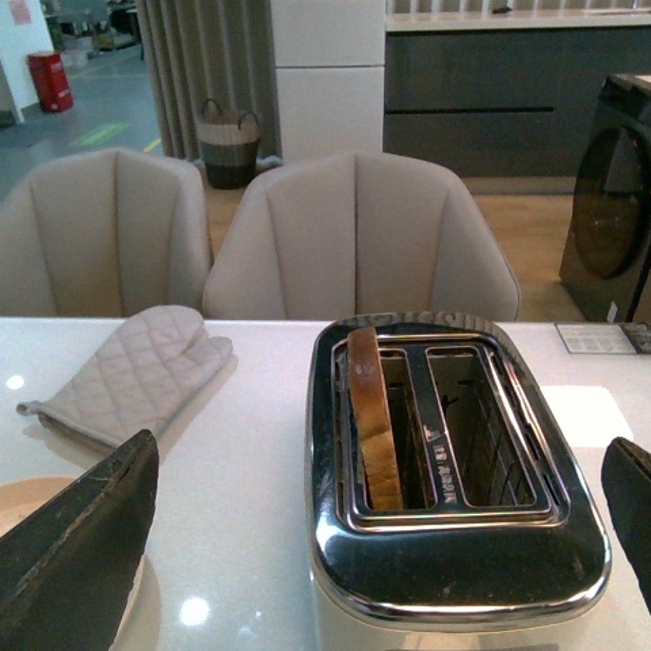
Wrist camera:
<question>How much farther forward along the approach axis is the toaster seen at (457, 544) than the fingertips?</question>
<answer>9.8 cm</answer>
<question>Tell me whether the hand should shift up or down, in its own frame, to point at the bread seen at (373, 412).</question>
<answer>down</answer>
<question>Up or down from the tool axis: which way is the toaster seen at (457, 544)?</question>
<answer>down</answer>
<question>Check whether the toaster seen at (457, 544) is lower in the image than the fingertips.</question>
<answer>yep</answer>
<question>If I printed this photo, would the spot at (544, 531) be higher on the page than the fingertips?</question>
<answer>nope</answer>
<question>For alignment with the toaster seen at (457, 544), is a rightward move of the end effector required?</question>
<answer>yep</answer>
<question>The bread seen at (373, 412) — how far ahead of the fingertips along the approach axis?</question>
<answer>15.7 cm</answer>
